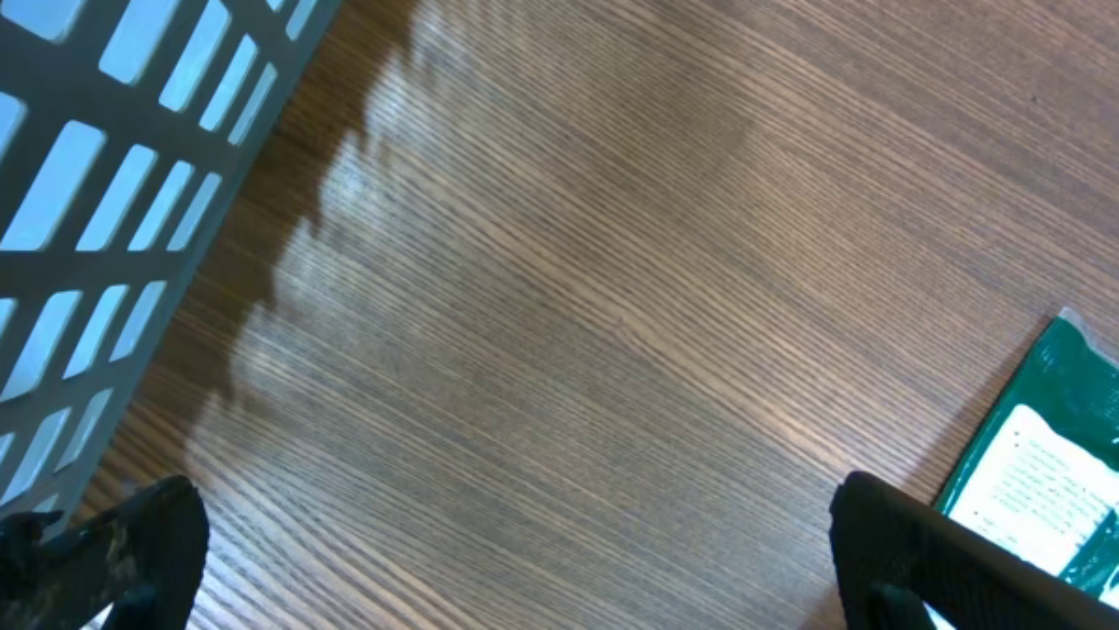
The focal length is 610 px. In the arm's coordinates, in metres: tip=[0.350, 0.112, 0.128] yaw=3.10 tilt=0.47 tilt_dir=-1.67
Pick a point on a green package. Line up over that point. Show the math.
Green package: pixel (1030, 492)
Where the gripper would land: (508, 385)
Gap right in the image ≈ 0.217 m
Gap up in the image ≈ -0.043 m
Image right, in the arm's axes = (cos(yaw), sin(yaw)) = (cos(3.10), sin(3.10)) = (-0.999, 0.042)
Image up, in the arm's axes = (-sin(yaw), cos(yaw)) = (-0.042, -0.999)
Move = gap right × image right + gap up × image up = 0.217 × (-0.999, 0.042) + (-0.043) × (-0.042, -0.999) = (-0.215, 0.052) m
Goal = tip + move = (0.350, 0.112) + (-0.215, 0.052) = (0.135, 0.164) m
Distance to move = √((-0.215)² + 0.052²) = 0.221 m
Lined up to begin with (within 0.02 m)? 0.221 ≥ 0.02, so no
